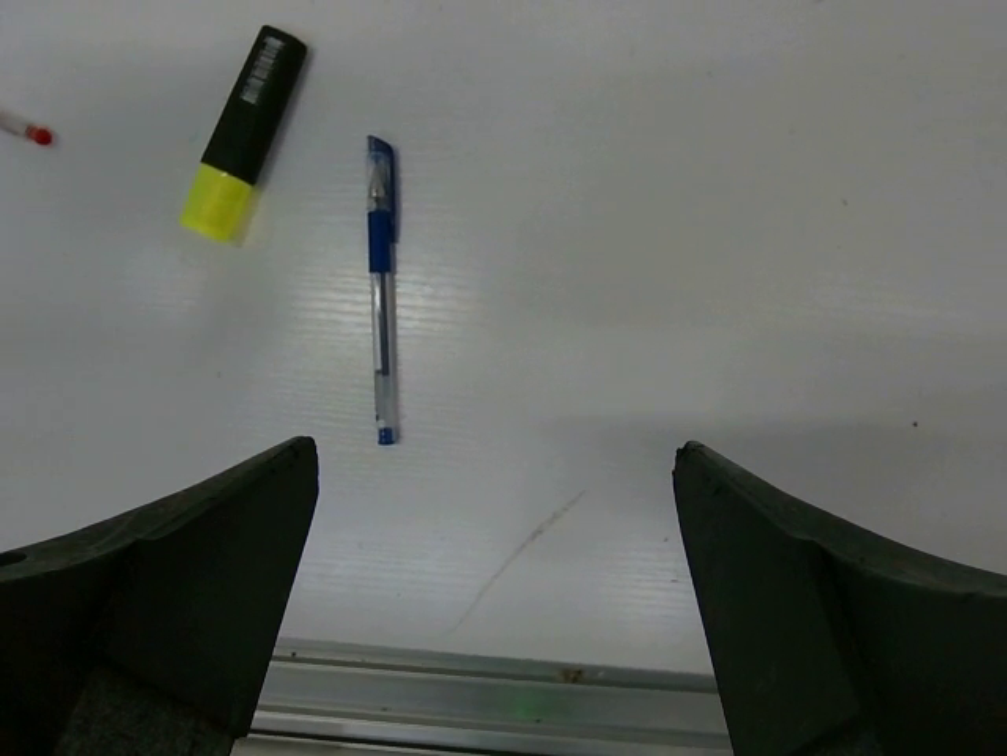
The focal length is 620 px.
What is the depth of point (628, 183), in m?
0.29
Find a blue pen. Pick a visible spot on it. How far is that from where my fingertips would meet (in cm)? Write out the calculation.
Where the fingertips would meet: pixel (493, 453), depth ≈ 14.9 cm
Blue pen: pixel (383, 229), depth ≈ 29.5 cm
Ahead = object depth − fingertip depth = 29.5 − 14.9 = 14.6 cm
Right of the fingertips ≈ -5.8 cm
Down from the fingertips ≈ -8.8 cm
Distance = √(ahead² + right² + down²) = √(14.6² + (-5.8)² + (-8.8)²) = 18.0 cm
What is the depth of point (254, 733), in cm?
33.3
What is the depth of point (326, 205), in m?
0.30
